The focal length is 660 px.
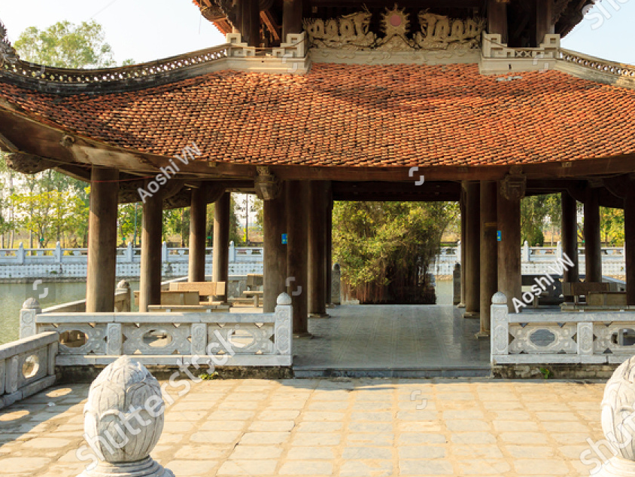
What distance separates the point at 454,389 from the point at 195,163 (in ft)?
15.9

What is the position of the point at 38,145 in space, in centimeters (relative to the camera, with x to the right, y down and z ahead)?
(-393, -135, 1013)

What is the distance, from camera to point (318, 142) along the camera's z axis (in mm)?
10087

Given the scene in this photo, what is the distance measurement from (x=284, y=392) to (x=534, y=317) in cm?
363

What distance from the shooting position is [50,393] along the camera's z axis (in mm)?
9487

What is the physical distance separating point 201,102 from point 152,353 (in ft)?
13.3

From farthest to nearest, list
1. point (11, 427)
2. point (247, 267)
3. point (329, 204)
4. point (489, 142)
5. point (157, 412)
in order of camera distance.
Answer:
point (247, 267) → point (329, 204) → point (489, 142) → point (11, 427) → point (157, 412)

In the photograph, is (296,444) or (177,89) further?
(177,89)

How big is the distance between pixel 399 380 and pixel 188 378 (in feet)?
9.88

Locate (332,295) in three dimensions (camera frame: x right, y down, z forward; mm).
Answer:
(472, 1671, 19810)

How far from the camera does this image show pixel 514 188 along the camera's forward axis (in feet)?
33.1

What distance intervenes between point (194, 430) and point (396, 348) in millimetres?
4997

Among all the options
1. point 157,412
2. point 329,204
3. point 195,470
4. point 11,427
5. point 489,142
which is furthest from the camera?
point 329,204

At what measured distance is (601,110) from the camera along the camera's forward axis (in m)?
10.2

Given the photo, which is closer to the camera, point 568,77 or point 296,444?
point 296,444

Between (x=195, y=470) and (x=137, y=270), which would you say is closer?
(x=195, y=470)

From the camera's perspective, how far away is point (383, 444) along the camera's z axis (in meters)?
6.64

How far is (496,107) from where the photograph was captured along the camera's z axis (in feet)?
35.6

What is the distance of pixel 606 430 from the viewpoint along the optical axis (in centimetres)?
324

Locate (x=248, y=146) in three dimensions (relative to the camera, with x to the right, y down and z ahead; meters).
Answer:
(-0.99, -1.36, 10.02)

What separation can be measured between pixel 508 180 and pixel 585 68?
3.05m

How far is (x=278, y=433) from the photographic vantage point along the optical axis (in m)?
7.18

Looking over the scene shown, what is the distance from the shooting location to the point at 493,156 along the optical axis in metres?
9.48
